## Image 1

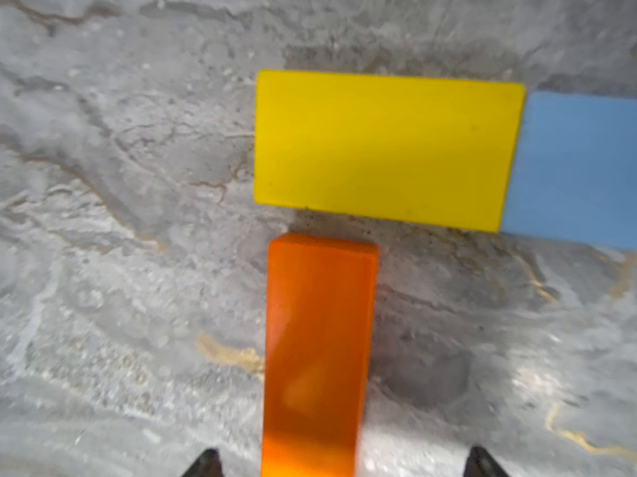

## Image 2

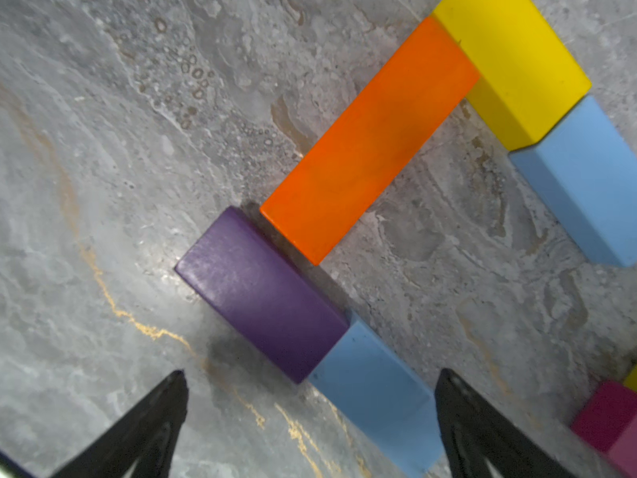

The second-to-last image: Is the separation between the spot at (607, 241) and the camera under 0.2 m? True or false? True
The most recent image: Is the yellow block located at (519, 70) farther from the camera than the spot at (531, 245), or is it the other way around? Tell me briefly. The spot at (531, 245) is farther.
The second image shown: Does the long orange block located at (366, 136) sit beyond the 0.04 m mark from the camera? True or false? True
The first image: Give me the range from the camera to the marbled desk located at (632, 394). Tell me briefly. About 0.093 m from the camera.
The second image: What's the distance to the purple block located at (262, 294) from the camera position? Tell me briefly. It's about 0.096 m away.
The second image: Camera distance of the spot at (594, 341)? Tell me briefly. Depth: 0.128 m.
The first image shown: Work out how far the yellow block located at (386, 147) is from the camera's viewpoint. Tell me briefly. It's 0.086 m away.
